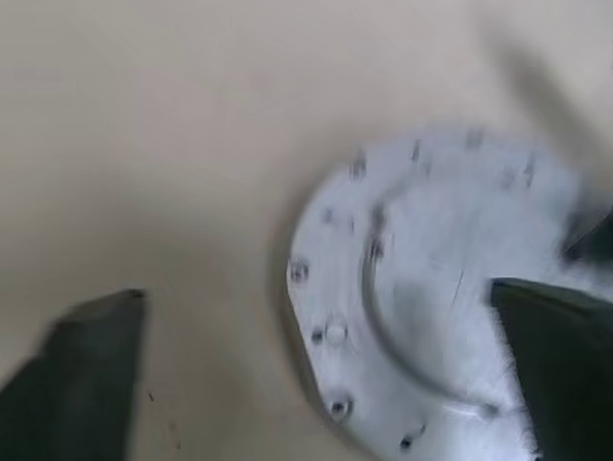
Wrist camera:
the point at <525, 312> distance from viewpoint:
9.8 cm
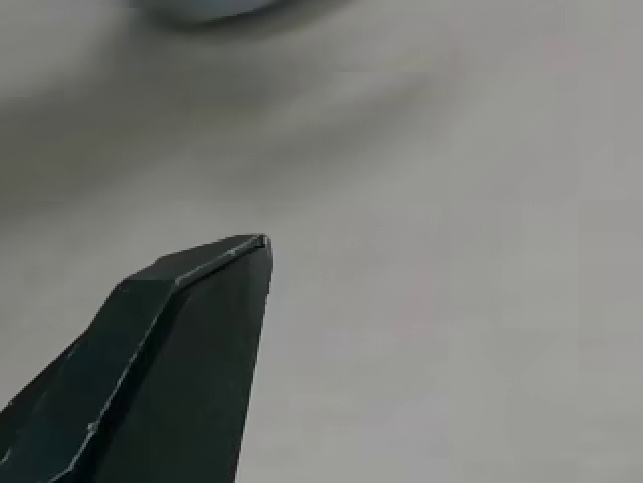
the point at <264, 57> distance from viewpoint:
25.7 cm
